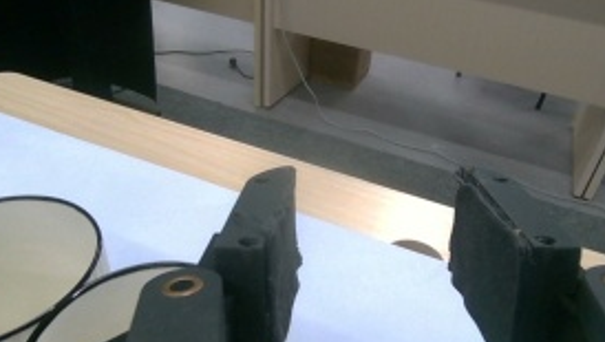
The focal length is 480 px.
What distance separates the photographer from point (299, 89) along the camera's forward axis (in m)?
2.097

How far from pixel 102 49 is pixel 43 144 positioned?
1.268m

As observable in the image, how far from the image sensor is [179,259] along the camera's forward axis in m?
0.339

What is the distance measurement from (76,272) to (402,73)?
7.254 ft

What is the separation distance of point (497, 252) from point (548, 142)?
2.030 metres

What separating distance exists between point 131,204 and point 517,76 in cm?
138.4

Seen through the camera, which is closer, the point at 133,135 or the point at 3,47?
the point at 133,135

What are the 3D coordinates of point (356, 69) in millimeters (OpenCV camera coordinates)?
(241, -443, 2088)

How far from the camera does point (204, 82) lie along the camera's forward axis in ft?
6.874

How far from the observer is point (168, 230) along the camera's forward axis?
0.364m

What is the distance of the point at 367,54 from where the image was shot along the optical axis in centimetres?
217.6

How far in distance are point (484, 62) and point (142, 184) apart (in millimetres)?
1332

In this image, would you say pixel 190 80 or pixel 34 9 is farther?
pixel 190 80

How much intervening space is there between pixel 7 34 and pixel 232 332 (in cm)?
164.8

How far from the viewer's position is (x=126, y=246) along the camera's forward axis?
0.349m

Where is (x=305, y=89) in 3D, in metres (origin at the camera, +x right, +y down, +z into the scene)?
(0.020, -0.357, 2.105)

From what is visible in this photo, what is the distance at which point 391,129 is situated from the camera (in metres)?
1.872

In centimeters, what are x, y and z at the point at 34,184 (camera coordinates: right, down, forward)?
(-21.7, 1.1, 40.3)

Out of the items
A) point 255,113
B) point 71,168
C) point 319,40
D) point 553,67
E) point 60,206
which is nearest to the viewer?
point 60,206

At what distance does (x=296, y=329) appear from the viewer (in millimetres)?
296

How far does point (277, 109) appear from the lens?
193.4 centimetres

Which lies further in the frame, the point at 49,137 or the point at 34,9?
the point at 34,9

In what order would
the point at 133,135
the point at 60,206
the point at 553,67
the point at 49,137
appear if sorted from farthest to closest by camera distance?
the point at 553,67, the point at 133,135, the point at 49,137, the point at 60,206
